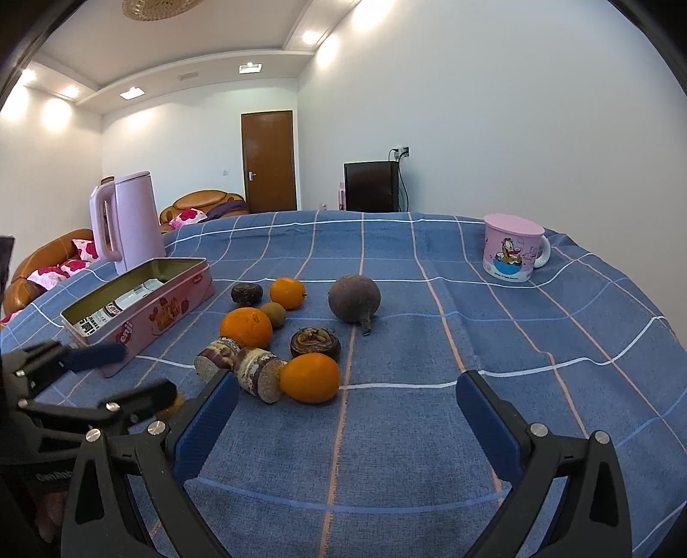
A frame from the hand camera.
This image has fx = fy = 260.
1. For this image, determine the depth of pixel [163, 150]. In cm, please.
298.1 centimetres
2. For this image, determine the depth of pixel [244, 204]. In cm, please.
341.9 centimetres
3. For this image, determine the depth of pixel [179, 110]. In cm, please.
281.4 centimetres
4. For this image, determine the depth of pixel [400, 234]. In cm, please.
44.7 centimetres
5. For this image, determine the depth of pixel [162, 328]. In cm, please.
24.1 centimetres
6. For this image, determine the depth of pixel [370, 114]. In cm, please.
182.2 centimetres
